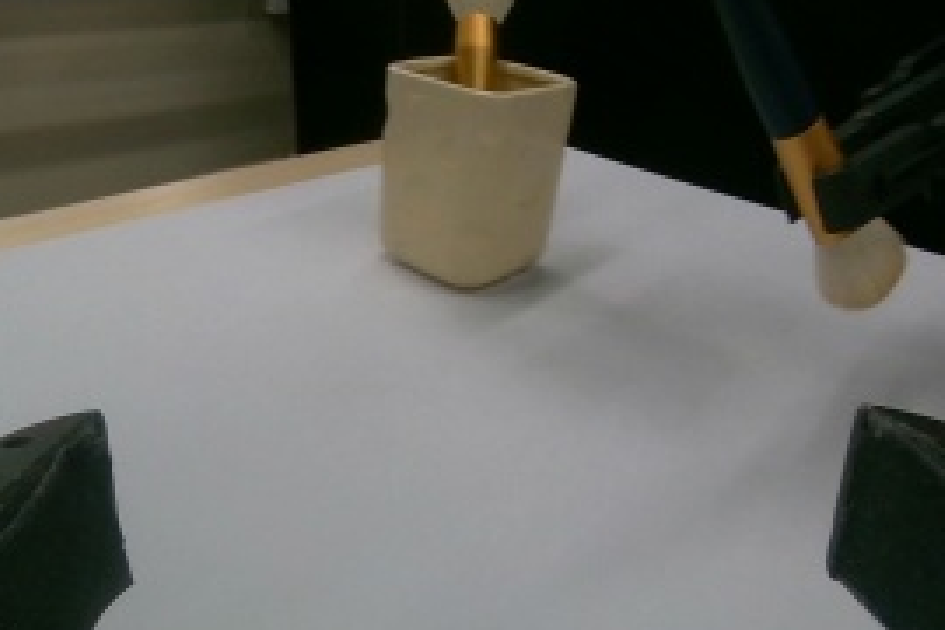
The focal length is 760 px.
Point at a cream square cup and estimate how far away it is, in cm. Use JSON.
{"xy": [474, 141], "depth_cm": 37.8}
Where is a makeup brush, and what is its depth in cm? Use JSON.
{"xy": [859, 257], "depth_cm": 27.4}
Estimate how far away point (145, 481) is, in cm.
28.0
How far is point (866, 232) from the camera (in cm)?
27.2
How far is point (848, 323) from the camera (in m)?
0.43
